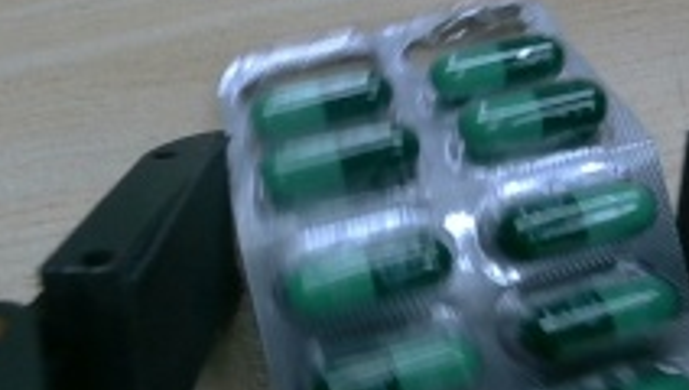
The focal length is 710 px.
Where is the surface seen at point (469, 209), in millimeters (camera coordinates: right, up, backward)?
(17, -2, -97)

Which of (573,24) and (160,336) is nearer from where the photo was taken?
(160,336)

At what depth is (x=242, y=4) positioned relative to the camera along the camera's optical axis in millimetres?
128

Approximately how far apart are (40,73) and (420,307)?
0.08 metres

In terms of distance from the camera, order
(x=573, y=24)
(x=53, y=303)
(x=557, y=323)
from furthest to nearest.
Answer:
(x=573, y=24) → (x=557, y=323) → (x=53, y=303)

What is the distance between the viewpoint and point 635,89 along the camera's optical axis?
117 mm

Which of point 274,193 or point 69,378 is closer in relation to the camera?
point 69,378

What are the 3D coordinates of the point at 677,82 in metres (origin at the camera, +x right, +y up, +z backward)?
(0.058, 0.019, -0.117)

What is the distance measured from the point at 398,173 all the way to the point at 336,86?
1.7 cm

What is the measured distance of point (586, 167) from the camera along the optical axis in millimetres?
97

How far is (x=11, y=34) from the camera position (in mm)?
129

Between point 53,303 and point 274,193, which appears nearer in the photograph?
point 53,303

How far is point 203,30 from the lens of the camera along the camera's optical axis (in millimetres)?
126

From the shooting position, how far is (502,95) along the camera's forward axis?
10.0cm

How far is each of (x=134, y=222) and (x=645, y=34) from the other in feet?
0.31

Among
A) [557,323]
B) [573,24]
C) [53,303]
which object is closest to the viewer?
[53,303]

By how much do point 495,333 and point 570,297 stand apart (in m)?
0.01

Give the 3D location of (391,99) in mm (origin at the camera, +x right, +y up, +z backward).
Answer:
(7, 14, -105)

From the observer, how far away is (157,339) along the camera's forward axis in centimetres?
7.1

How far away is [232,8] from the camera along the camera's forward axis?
12.8 centimetres

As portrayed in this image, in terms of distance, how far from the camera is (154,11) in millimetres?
128

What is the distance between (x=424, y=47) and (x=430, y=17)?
13mm
